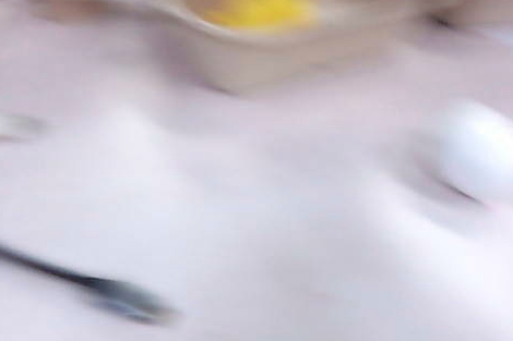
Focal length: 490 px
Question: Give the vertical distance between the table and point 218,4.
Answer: approx. 0.022 m

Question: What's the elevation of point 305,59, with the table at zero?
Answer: approx. 0.025 m

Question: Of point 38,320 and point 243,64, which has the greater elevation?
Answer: point 243,64

